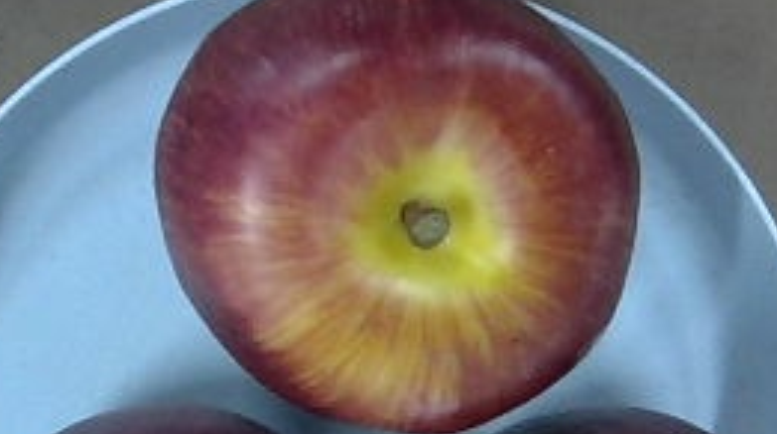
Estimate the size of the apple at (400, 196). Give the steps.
Physical size: about 7.6 cm
Opposite edges: (226, 22), (571, 366)
Size in the image = sqrt((571 - 226)^2 + (366 - 22)^2) = 487 px
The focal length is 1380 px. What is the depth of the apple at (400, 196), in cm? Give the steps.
Depth = focal length * physical size / size in the image = 1380 * 7.6 / 487 = 21.5 cm
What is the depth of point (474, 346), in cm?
20.8
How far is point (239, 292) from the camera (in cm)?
20.8
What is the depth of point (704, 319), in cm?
27.1
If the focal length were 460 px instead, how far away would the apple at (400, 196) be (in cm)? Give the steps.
Depth = focal length * physical size / size in the image = 460 * 7.6 / 487 = 7.2 cm
